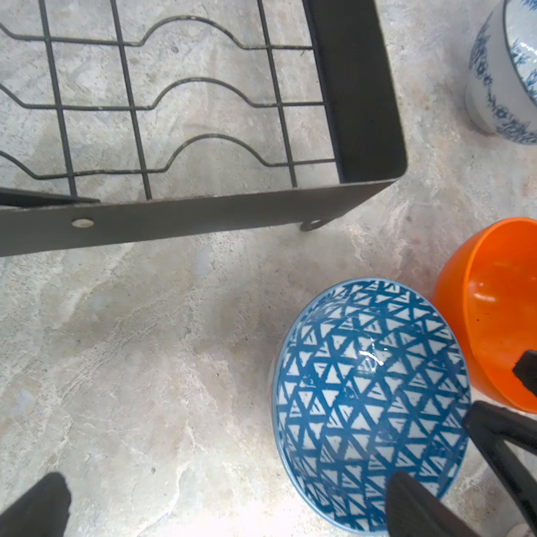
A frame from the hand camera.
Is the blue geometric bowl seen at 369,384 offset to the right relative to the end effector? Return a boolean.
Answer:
true
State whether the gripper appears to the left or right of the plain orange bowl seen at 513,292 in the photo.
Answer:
left
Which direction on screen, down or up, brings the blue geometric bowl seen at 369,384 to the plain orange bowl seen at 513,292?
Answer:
up
